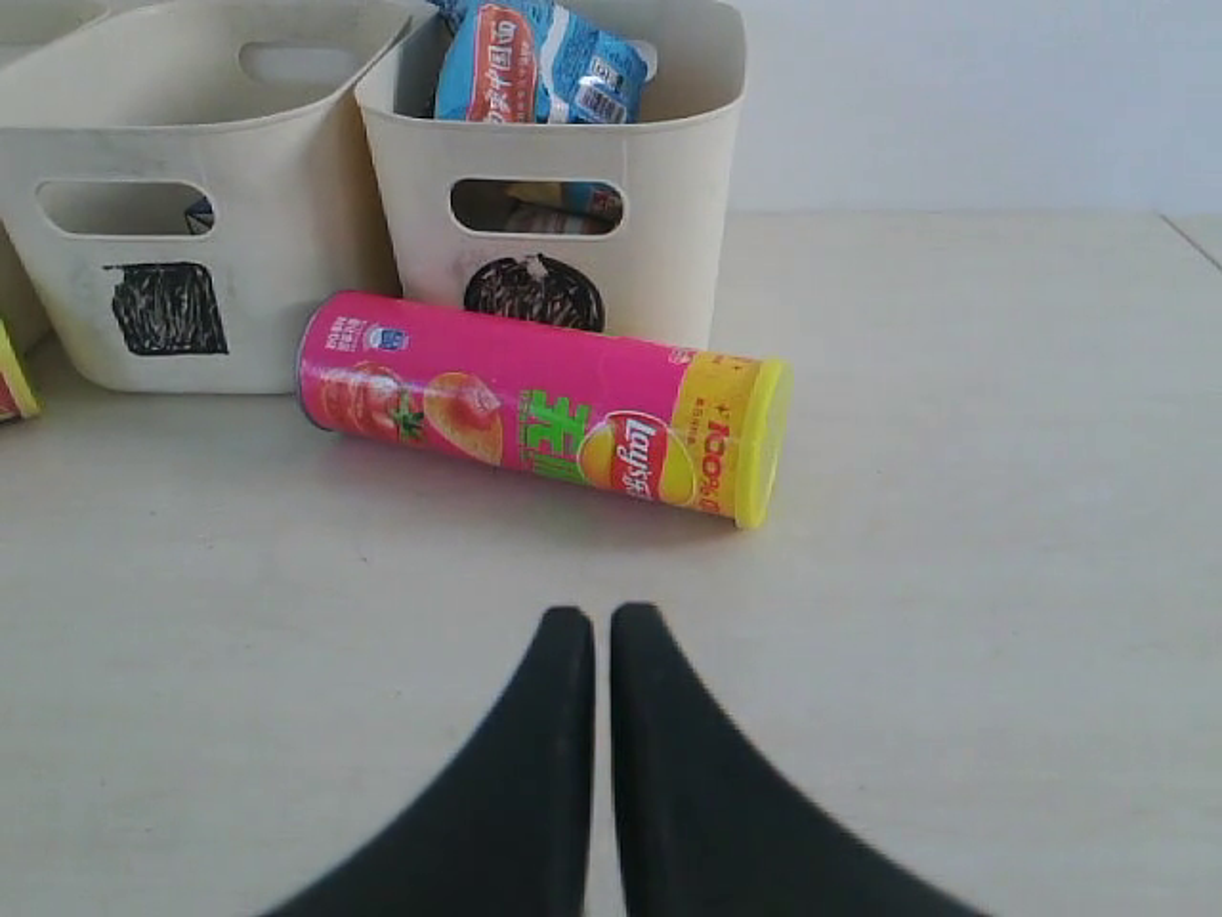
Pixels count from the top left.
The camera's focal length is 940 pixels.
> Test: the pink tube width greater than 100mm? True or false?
false
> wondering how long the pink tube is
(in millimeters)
~213mm
